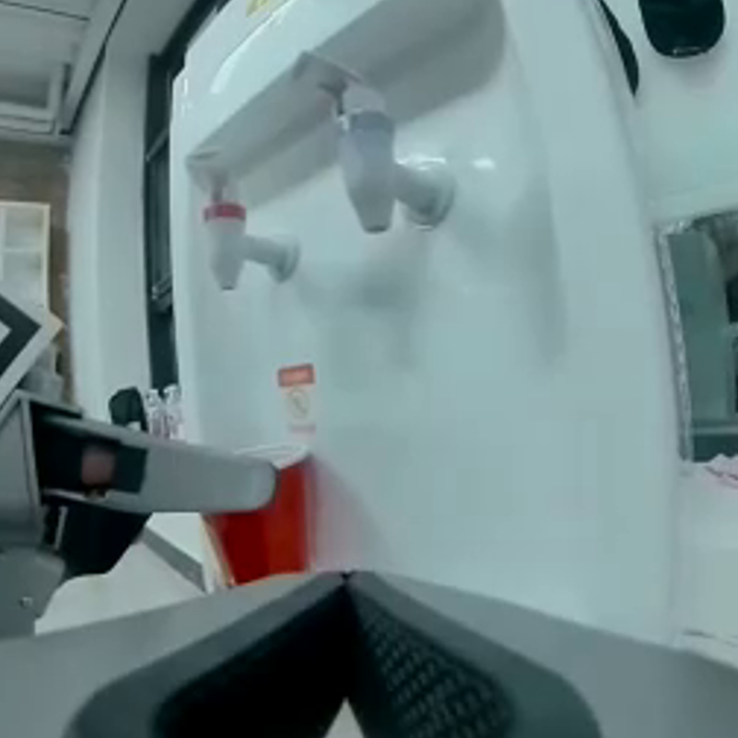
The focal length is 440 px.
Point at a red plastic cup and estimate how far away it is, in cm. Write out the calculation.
Location: (262, 543)
Endpoints: (206, 520), (311, 510)
Size in pixels = sqrt((311 - 206)^2 + (520 - 510)^2) = 105 px
Physical size ≈ 6.3 cm
Distance = focal length * physical size / size in pixels = 440 * 6.3 / 105 = 26.4 cm
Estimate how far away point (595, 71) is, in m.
0.12
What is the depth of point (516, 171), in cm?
17.3
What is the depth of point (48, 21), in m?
1.96
